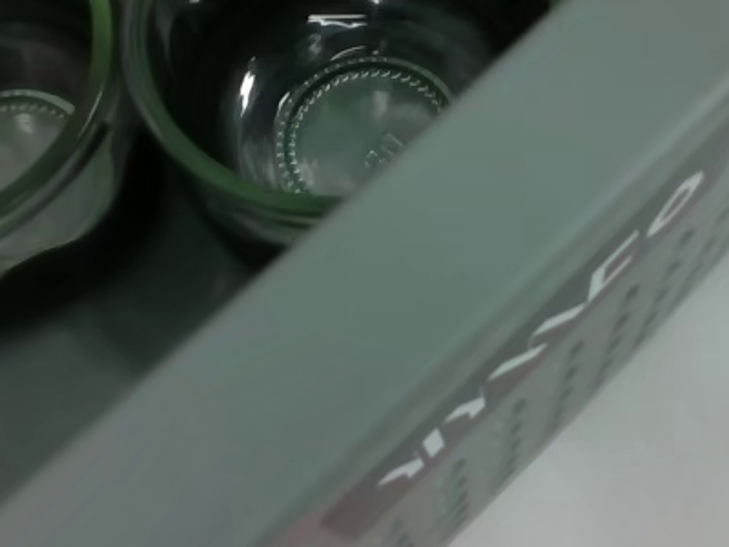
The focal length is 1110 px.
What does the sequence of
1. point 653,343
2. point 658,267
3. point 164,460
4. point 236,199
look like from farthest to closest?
point 653,343, point 236,199, point 658,267, point 164,460

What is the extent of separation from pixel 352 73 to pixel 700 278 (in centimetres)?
8.1

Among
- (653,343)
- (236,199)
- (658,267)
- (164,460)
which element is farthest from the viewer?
(653,343)

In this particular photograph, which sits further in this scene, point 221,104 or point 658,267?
point 221,104

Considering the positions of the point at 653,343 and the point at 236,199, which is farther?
the point at 653,343

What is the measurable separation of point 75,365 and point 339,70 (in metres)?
0.080

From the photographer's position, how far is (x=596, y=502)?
20.5cm

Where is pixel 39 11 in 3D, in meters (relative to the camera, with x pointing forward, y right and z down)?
(0.223, -0.065, -0.052)

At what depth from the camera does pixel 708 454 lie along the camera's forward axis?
0.206m

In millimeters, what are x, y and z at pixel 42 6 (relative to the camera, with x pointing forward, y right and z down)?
(221, -63, -53)

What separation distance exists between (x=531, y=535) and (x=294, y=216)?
77mm

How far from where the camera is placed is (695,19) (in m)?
0.062

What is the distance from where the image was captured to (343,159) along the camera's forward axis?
226 millimetres

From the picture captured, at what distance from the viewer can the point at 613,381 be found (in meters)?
0.212

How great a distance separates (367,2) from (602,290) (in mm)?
121

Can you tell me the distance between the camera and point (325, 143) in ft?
0.747

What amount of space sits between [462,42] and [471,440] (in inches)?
4.67

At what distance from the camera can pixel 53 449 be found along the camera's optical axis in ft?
0.701

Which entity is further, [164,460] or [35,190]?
[35,190]

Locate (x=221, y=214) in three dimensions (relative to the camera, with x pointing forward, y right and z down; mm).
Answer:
(189, -24, -10)

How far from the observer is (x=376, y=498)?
0.368 ft

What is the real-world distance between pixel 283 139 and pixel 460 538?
0.086 metres

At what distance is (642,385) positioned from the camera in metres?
0.211
